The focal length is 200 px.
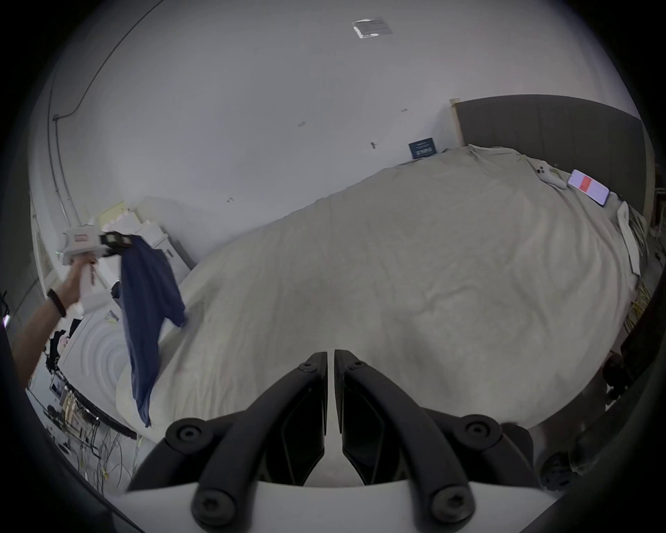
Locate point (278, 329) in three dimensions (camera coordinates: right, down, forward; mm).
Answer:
(-112, 127, 380)

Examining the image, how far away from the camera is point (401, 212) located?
1.801 feet

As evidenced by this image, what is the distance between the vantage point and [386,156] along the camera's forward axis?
106.2 centimetres

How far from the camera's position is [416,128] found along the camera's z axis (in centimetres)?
95.7

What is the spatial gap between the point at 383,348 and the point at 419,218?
367 mm

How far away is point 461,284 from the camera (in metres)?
0.28

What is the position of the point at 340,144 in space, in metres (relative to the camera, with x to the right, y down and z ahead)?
(0.045, -0.724, 1.021)

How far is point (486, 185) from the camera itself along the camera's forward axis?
0.46 metres

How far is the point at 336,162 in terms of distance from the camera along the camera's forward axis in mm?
1081

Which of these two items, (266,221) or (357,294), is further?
(266,221)

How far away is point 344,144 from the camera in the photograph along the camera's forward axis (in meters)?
1.02

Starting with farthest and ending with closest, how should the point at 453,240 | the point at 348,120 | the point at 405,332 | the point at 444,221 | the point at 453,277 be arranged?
1. the point at 348,120
2. the point at 444,221
3. the point at 453,240
4. the point at 453,277
5. the point at 405,332

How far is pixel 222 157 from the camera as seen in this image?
1008mm

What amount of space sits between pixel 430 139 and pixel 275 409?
4.657 ft

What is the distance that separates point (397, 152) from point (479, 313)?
1.14 metres

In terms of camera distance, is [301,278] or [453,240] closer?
[453,240]

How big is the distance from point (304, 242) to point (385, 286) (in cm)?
38.3

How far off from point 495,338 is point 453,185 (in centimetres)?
55.0

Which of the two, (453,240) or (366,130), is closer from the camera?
(453,240)

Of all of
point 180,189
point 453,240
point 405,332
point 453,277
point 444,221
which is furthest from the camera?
point 180,189

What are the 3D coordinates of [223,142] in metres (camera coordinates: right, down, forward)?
(-0.685, -0.782, 0.953)

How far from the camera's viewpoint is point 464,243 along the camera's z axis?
348 mm

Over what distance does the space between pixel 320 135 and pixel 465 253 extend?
1.05 metres
